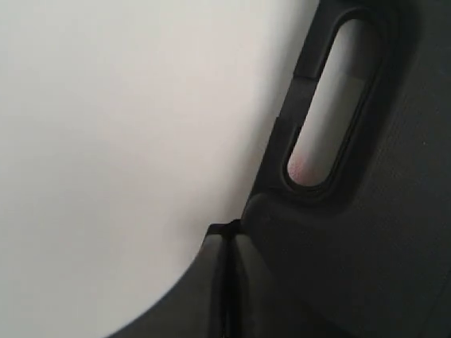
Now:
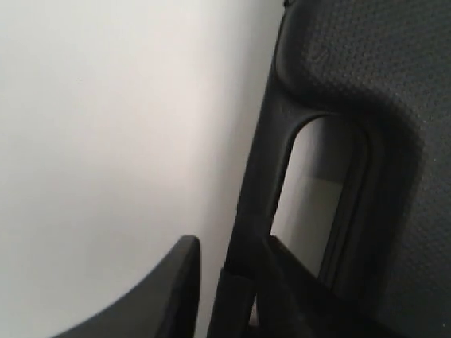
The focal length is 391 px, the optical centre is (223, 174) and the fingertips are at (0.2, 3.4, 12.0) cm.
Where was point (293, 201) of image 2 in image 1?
[329, 93]
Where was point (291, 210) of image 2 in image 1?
[326, 100]
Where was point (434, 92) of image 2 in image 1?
out of view
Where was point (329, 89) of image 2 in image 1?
out of view
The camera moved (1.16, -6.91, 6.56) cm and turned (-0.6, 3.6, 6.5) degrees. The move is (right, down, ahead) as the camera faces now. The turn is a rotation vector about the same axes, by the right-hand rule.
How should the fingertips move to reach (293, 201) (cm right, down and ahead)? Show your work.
In image 1: (329, 93)
Lens distortion: small
Without the rotation = (329, 93) rotated by (0.6, -3.6, -6.5) degrees = (293, 80)
Parallax in y = 80 - 201 = -121 px
Pixels from centre = 80 - 174 = -94 px
Depth = (focal length * move down - pixels from centre * move ahead) / parallax = (391 * (-6.91) - (-94) * 6.56) / (-121) = (-2701.81 - (-616.64)) / (-121) = -2085.17 / (-121) = 17.2 cm
Right of the camera = (x - centre x) * depth / focal length = (293 - 223) * 17.2 / 391 = 3.1 cm
Down from the camera = (y - centre y) * depth / focal length = (201 - 174) * 17.2 / 391 = 1.2 cm
From the fingertips = (right, down, depth) - fingertips = (3.1, 1.2, 17.2) - (0.2, 3.4, 12.0) = (2.9, -2.2, 5.2) cm
Between the fingers? no
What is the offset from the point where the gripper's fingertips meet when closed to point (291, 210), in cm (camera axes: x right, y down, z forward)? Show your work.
In image 1: (326, 100)
Lens distortion: small
Without the rotation = (326, 100) rotated by (0.6, -3.6, -6.5) degrees = (291, 87)
Parallax in y = 87 - 210 = -123 px
Pixels from centre = 87 - 174 = -87 px
Depth = (focal length * move down - pixels from centre * move ahead) / parallax = (391 * (-6.91) - (-87) * 6.56) / (-123) = (-2701.81 - (-570.72)) / (-123) = -2131.09 / (-123) = 17.3 cm
Right of the camera = (x - centre x) * depth / focal length = (291 - 223) * 17.3 / 391 = 3.0 cm
Down from the camera = (y - centre y) * depth / focal length = (210 - 174) * 17.3 / 391 = 1.6 cm
From the fingertips = (right, down, depth) - fingertips = (3.0, 1.6, 17.3) - (0.2, 3.4, 12.0) = (2.8, -1.8, 5.3) cm
Between the fingers? no
